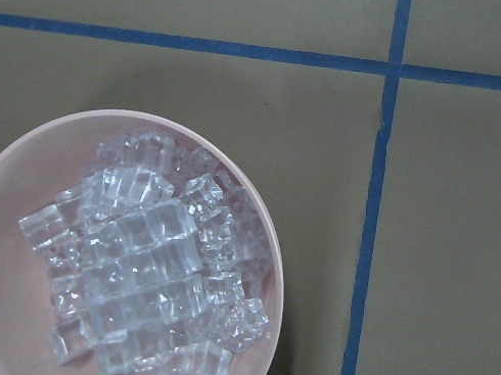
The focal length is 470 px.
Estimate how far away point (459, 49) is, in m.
0.342
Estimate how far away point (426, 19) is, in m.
0.346
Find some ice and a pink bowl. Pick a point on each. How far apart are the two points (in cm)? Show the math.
Ice: at (67, 343), depth ≈ 31.8 cm
Pink bowl: at (45, 160), depth ≈ 29.8 cm
Gap in the image plane ≈ 12.5 cm
Depth gap = 31.8 - 29.8 = 2.0 cm
Total distance = √(gap in the image plane² + depth gap²) = √(12.5² + 2.0²) = 12.7 cm
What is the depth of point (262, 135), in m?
0.356
